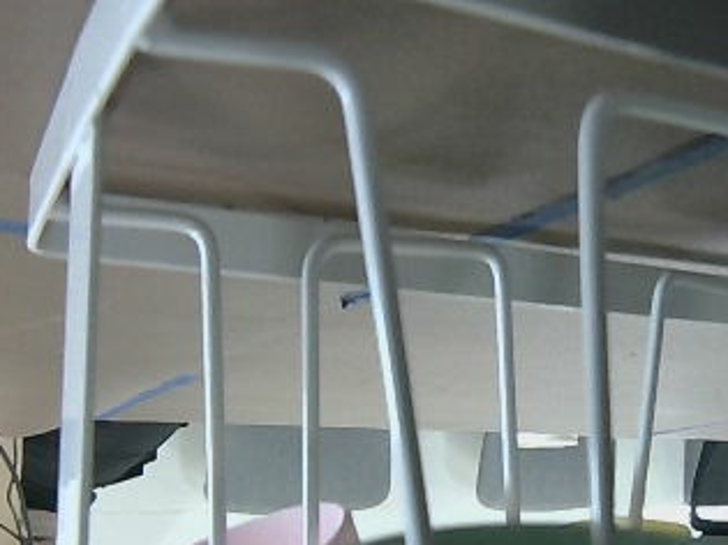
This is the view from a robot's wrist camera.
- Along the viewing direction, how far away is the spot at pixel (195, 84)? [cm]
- 18 cm.
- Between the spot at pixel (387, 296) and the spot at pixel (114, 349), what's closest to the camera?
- The spot at pixel (387, 296).
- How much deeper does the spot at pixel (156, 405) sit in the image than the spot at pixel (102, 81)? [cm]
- 44 cm.
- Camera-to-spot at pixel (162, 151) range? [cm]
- 21 cm.
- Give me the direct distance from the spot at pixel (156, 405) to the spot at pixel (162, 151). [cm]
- 40 cm.
